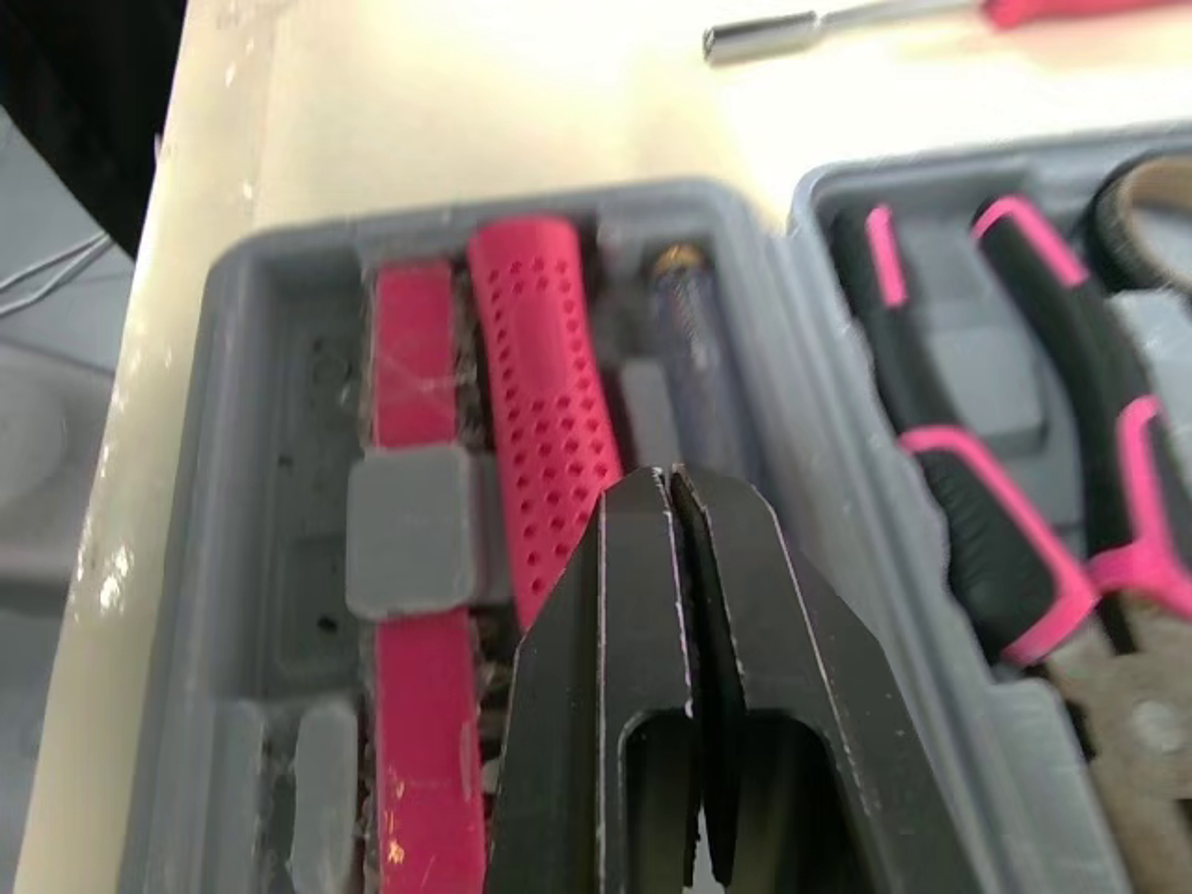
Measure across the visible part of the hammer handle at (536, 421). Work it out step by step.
Real size ≈ 2.3 cm
Opposite edges: (494, 428), (607, 412)
Apparent size = √((607 − 494)² + (428 − 412)²) = 114 px
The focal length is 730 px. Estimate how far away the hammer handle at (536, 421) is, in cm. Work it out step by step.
Distance = focal length × real size / apparent size = 730 × 2.3 / 114 = 14.7 cm
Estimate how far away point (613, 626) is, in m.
0.062
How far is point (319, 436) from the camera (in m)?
0.158
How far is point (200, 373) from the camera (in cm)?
14.8
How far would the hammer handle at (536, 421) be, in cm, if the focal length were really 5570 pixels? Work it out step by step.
Distance = focal length × real size / apparent size = 5570 × 2.3 / 114 = 112.4 cm
